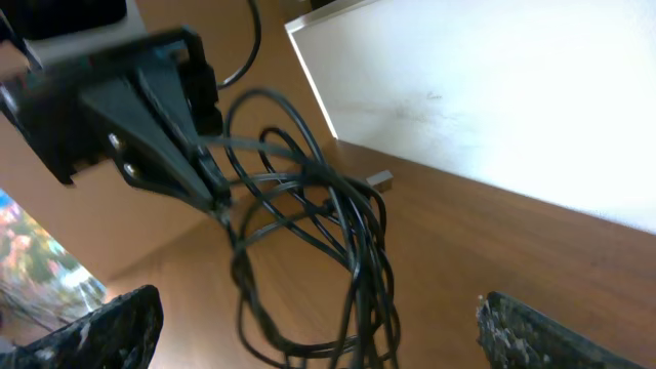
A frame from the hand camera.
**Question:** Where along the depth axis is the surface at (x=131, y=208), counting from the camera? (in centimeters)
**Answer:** Roughly 89.9 cm.

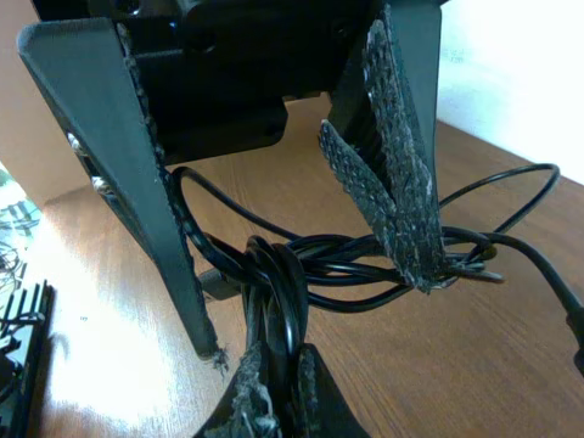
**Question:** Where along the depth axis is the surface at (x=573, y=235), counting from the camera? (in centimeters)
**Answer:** Roughly 46.2 cm.

